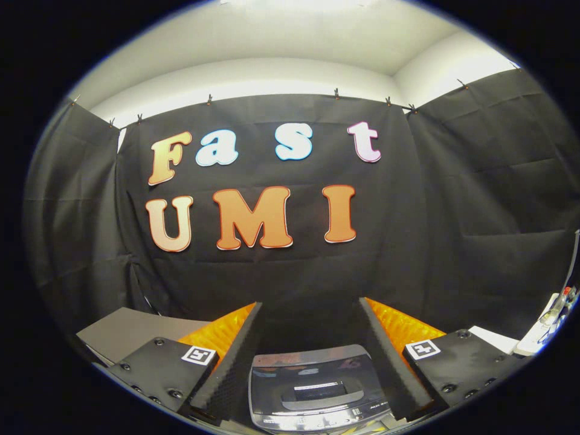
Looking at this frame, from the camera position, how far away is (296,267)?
0.899m

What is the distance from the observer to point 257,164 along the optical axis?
883 millimetres

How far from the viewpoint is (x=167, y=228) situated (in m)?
0.873

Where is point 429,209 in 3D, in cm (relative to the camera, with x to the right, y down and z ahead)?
(83.6, -5.7, 95.7)

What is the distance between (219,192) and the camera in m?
0.866

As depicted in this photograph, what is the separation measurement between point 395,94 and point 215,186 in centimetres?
169.0

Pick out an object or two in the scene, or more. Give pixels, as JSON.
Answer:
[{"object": "thin cable", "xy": [573, 260]}, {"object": "grey flat board", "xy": [123, 335]}]

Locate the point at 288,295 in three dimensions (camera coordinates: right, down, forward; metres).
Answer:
(-0.015, 0.441, 0.897)

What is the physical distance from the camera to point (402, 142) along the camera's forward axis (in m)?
0.947

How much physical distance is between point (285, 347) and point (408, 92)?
2545 mm

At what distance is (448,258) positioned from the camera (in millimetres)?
809

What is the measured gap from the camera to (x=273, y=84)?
1.031 meters

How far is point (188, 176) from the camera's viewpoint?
0.859m

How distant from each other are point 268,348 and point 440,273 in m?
1.165

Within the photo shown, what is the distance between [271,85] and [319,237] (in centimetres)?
119.1
